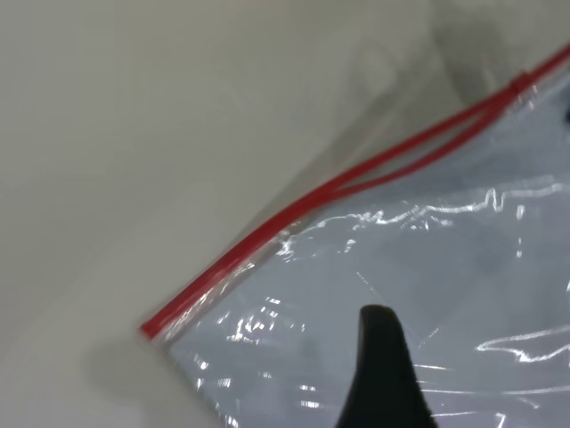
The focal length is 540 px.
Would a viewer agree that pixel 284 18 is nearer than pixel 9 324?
No

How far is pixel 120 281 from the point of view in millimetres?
325

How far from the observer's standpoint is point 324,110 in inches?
14.96

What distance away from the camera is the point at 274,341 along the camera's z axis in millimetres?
329

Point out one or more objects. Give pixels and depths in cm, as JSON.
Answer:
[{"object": "bag", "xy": [444, 267], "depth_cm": 35.4}, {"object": "zipper", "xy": [294, 214], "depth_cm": 35.1}]

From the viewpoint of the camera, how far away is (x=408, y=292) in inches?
13.66

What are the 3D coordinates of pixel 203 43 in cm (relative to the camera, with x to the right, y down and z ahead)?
(-6.1, -12.3, 38.0)

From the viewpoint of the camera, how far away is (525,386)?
1.130ft

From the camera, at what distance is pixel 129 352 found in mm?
316

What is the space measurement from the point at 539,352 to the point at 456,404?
66mm

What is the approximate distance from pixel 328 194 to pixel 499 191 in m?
0.12

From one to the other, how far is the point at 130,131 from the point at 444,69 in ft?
0.75

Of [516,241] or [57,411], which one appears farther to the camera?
[516,241]

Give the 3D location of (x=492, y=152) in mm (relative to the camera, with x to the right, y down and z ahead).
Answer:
(139, -47, 378)

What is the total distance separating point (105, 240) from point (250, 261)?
0.289 ft

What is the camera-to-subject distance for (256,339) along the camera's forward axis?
328mm

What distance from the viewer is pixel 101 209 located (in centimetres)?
33.5
